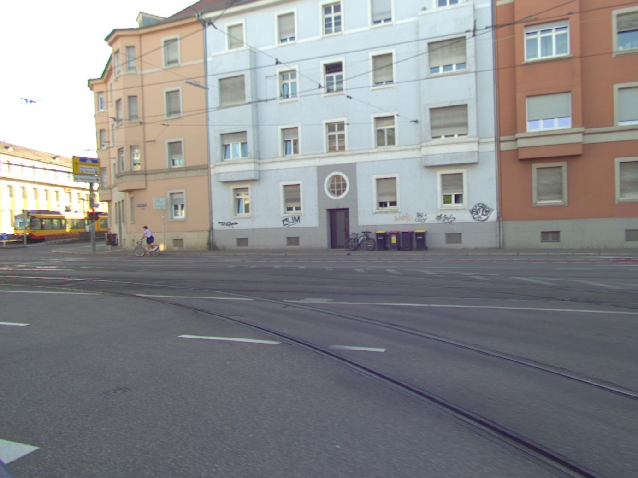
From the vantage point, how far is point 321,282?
12081 mm

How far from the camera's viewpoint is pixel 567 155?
2105 centimetres

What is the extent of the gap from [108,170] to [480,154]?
3380 centimetres

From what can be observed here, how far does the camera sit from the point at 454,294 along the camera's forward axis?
9252mm

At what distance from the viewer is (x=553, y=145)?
69.7 ft

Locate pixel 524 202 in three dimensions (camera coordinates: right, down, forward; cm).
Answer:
(1032, -177, 2245)

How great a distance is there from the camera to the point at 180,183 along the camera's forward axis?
3150 cm

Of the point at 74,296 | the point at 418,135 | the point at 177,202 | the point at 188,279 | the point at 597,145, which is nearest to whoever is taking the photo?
the point at 74,296

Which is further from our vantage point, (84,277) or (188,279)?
(84,277)

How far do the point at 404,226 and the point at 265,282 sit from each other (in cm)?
1414

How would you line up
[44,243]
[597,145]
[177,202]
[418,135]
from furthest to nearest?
1. [44,243]
2. [177,202]
3. [418,135]
4. [597,145]

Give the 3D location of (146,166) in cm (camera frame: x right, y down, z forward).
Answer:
(-1197, -490, 3275)

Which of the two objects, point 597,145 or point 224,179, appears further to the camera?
point 224,179

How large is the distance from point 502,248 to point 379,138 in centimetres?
897

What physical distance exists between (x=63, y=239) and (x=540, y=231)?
187 feet

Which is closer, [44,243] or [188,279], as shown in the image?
[188,279]

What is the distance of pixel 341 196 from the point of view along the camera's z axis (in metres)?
26.8

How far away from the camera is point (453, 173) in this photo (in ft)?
78.3

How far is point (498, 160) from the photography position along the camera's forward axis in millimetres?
22960

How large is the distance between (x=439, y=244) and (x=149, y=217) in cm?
2016

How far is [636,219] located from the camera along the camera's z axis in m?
20.4

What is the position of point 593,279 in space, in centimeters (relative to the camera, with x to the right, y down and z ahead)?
(652, 93, 1058)

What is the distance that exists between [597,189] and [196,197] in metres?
23.6
